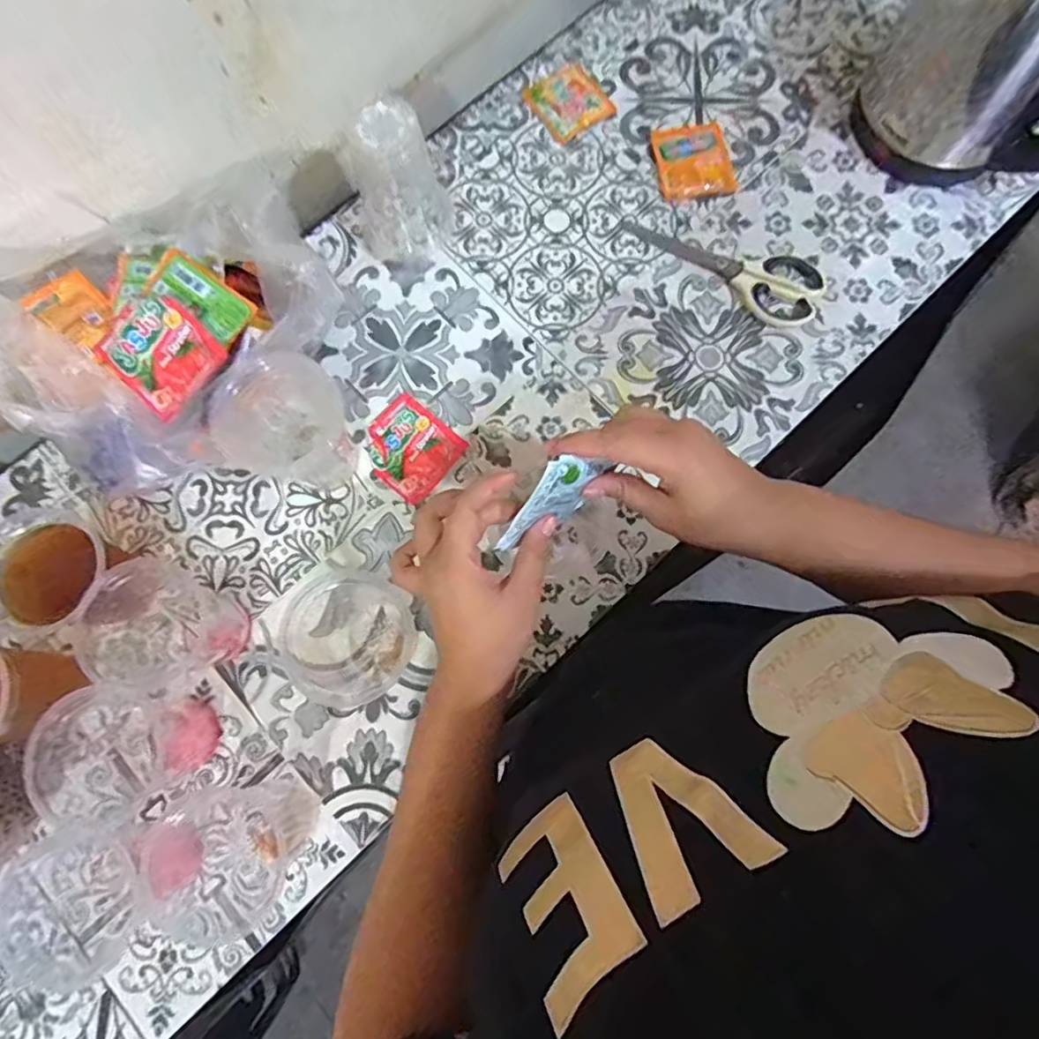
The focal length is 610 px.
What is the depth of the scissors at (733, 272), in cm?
57.7
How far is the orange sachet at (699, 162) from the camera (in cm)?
59.8
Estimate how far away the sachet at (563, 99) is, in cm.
61.3
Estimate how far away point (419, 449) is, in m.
0.541
